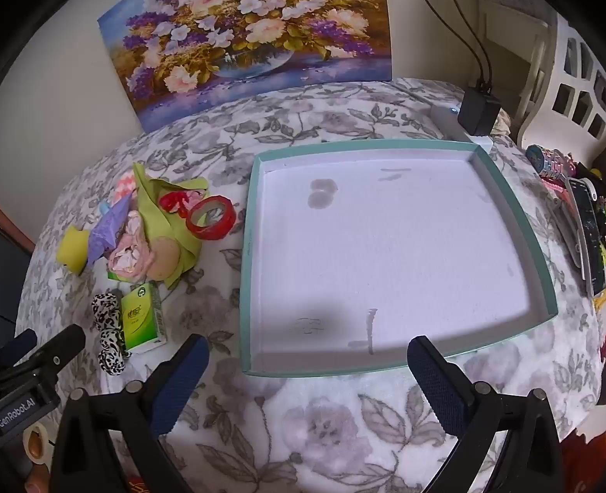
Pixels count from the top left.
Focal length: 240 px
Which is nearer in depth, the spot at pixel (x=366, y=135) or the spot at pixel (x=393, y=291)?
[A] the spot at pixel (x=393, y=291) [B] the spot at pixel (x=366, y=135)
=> A
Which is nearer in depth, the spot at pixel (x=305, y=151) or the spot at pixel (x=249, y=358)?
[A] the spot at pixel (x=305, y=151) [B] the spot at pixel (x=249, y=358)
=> B
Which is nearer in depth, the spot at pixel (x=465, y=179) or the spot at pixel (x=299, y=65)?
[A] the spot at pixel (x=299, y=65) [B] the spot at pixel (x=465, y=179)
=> B
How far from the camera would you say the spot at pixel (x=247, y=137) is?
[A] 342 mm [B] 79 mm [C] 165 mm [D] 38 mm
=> A
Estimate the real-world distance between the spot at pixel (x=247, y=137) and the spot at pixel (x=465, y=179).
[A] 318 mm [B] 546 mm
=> A
